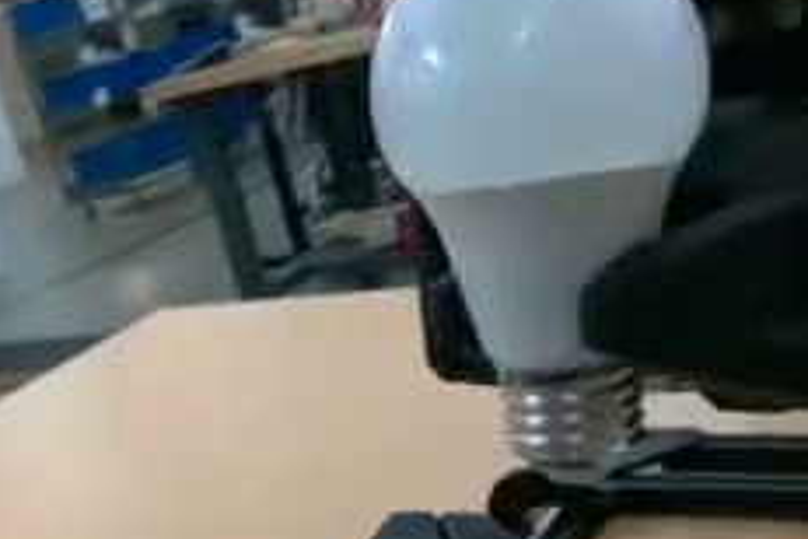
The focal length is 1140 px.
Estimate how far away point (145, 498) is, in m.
0.91
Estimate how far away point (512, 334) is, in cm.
20.0
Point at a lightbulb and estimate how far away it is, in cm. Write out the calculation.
Position in the image: (540, 61)
Opposite edges: (427, 208), (707, 63)
Span in pixels = √((707 − 427)² + (208 − 63)²) = 315 px
True span ≈ 5.0 cm
Distance = focal length × true span ÷ span in pixels = 1140 × 5.0 ÷ 315 = 18.1 cm
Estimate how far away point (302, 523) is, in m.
0.79
